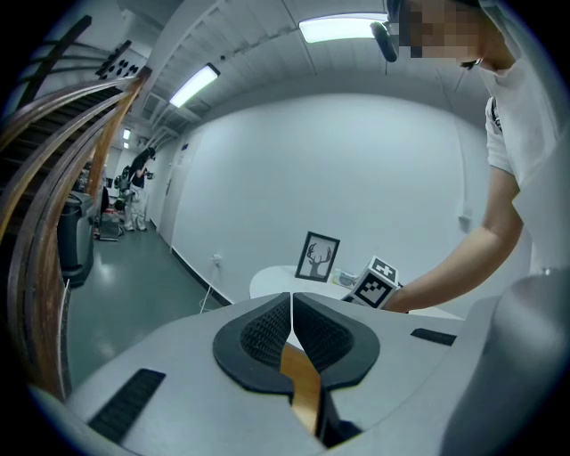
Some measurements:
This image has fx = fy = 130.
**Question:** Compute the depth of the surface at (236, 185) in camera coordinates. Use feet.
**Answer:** Approx. 3.9 feet.

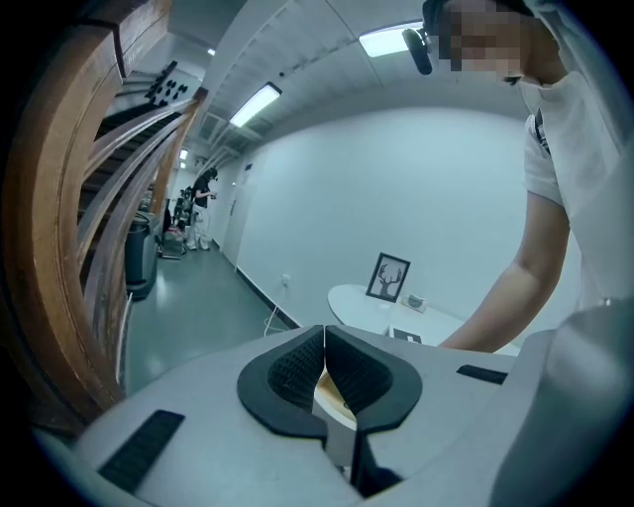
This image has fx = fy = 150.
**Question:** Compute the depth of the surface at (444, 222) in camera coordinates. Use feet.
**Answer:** Approx. 2.3 feet.

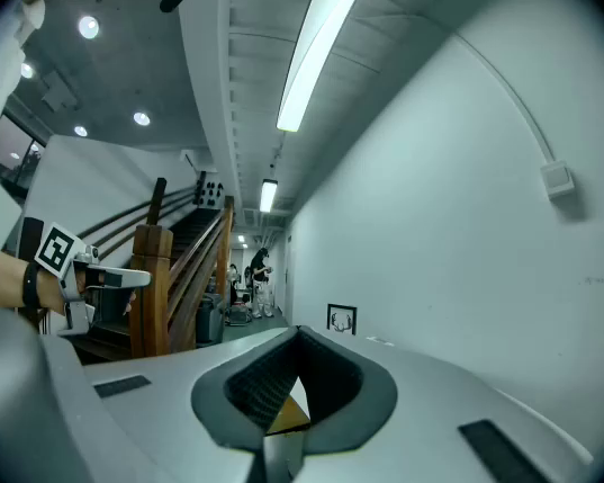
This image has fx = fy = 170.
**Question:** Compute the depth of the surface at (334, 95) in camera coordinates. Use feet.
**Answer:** Approx. 4.0 feet.

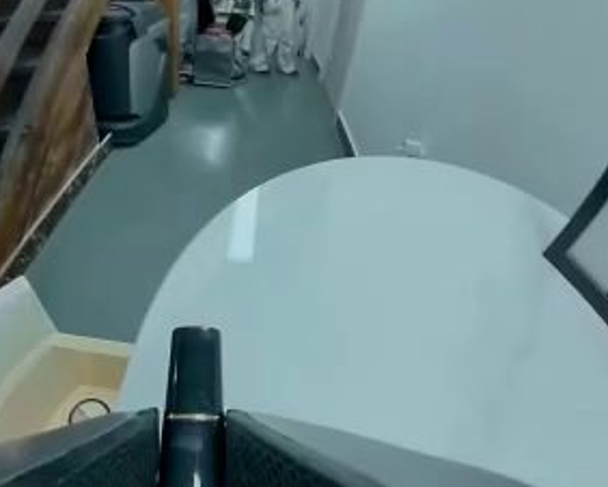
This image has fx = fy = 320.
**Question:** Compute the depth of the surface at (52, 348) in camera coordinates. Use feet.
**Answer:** Approx. 0.8 feet.

